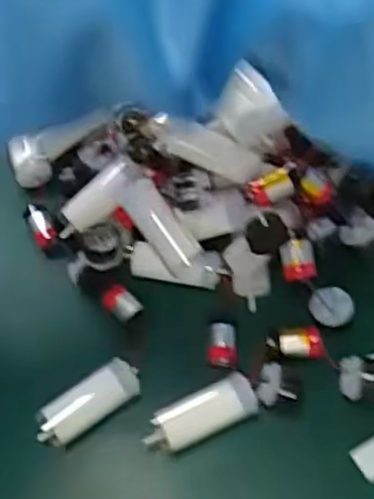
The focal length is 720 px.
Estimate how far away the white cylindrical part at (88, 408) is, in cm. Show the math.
Edge pixels: (37, 438), (137, 369)
Actual size ≈ 6.2 cm
Size in pixels = √((137 - 37)² + (438 - 369)²) = 121 px
Depth = focal length × actual size / size in pixels = 720 × 6.2 / 121 = 36.9 cm
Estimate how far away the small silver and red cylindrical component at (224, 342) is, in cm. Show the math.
Edge pixels: (222, 321), (222, 368)
Actual size ≈ 2.4 cm
Size in pixels = 368 - 321 = 47 px
Depth = focal length × actual size / size in pixels = 720 × 2.4 / 47 = 36.8 cm
